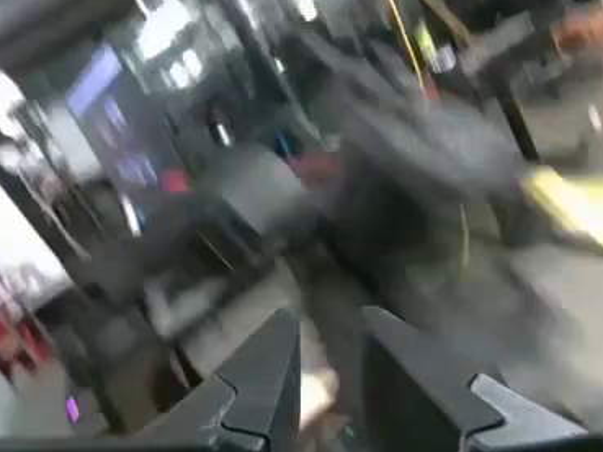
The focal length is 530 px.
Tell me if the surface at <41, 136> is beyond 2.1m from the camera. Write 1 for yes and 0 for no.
1
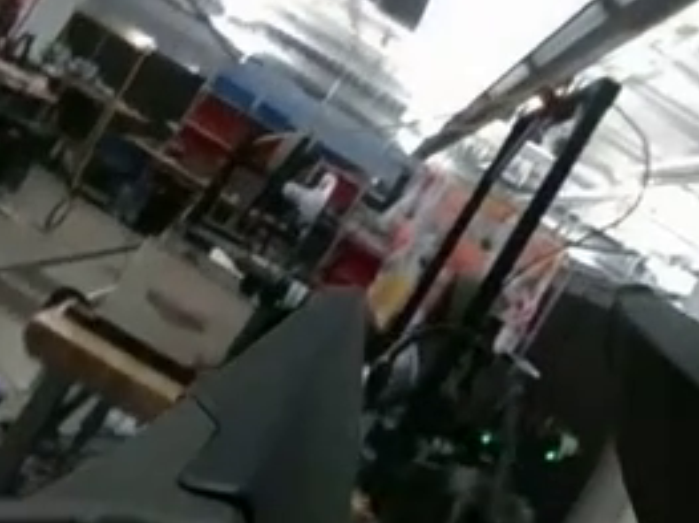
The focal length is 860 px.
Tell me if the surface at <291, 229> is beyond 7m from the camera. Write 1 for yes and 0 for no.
0
